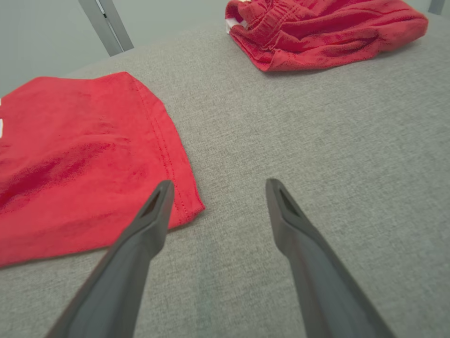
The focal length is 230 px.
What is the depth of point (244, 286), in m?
0.118
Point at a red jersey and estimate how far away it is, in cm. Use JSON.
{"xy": [52, 155], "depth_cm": 15.9}
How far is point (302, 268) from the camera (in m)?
0.070
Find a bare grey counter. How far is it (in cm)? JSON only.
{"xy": [379, 164], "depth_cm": 14.0}
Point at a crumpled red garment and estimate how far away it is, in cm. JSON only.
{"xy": [323, 28], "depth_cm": 20.1}
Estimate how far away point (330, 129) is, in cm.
16.1
